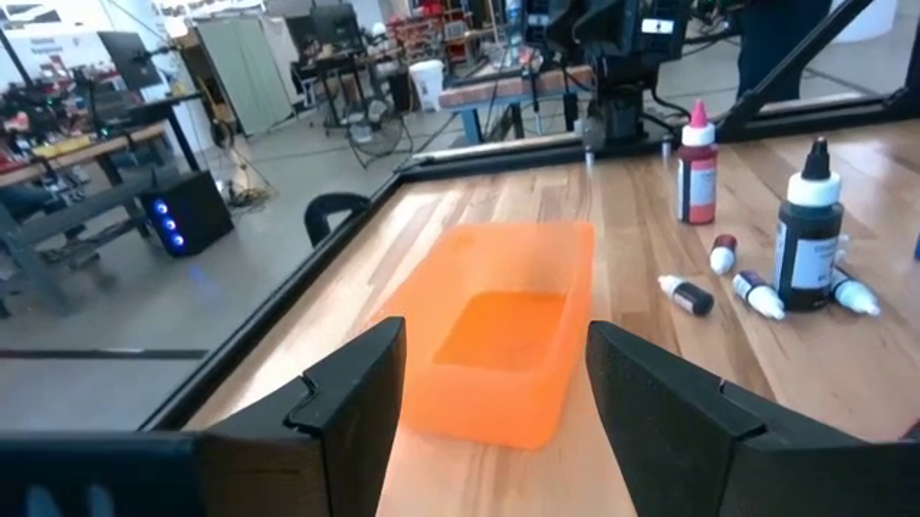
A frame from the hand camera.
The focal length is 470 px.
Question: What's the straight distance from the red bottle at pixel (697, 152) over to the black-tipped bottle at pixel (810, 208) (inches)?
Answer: Approximately 6.2in.

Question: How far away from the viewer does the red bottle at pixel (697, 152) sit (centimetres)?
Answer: It's 43.9cm away.

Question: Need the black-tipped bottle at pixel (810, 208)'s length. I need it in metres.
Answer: Around 0.118m long.

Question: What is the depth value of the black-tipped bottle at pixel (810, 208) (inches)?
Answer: 11.7in.

